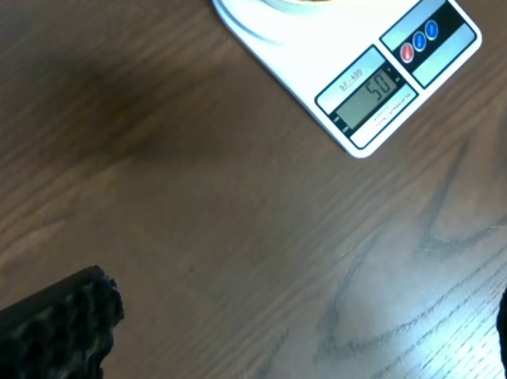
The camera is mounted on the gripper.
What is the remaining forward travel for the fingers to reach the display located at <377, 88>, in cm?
approx. 24.6 cm
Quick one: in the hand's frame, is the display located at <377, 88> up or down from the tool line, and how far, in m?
0.026 m down
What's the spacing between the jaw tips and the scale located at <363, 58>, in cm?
approx. 25.9 cm
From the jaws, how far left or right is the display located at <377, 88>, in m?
0.052 m right
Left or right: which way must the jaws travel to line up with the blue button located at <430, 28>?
right
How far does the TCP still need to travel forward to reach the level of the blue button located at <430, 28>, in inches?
approx. 10.9 in
